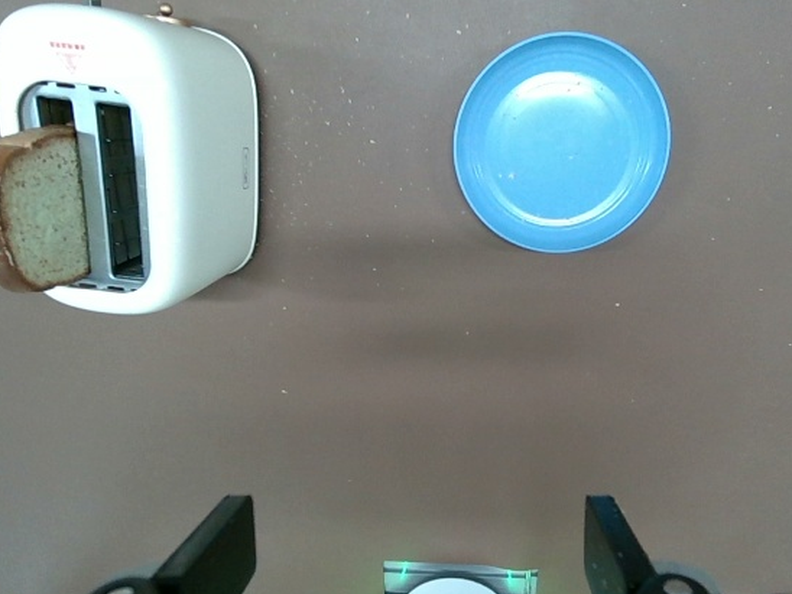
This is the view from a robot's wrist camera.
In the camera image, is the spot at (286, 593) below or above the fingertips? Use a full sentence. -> In the camera image, the spot at (286, 593) is below the fingertips.
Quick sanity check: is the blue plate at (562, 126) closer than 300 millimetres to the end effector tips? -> No
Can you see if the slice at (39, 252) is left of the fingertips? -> Yes
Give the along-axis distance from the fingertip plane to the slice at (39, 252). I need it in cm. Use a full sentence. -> The forward offset of the slice at (39, 252) from the gripper's fingertips along the tool axis is 21.7 centimetres.
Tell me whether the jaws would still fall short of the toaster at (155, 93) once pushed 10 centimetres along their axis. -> Yes
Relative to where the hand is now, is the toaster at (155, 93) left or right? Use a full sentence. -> Relative to the end effector, the toaster at (155, 93) falls on the left.
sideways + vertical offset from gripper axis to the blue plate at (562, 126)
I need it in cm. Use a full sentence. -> The in-plane displacement from the gripper axis to the blue plate at (562, 126) amounts to 10.9 centimetres right and 18.9 centimetres up.
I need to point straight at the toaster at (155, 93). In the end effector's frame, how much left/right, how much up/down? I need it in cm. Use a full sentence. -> The alignment correction needed for the toaster at (155, 93) in the gripper's own frame is 20.0 centimetres left and 18.2 centimetres up.
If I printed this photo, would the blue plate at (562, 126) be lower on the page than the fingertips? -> No.
